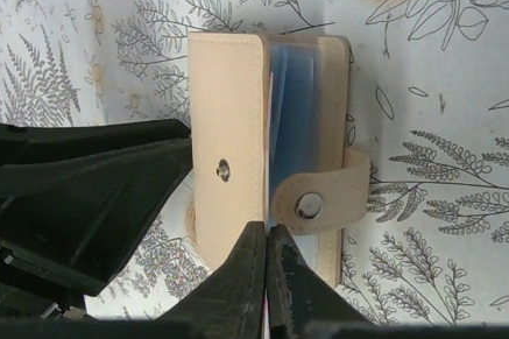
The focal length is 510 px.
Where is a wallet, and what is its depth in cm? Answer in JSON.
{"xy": [282, 175], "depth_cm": 17.2}
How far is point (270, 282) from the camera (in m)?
0.099
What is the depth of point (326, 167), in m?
0.182
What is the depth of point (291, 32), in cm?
20.1
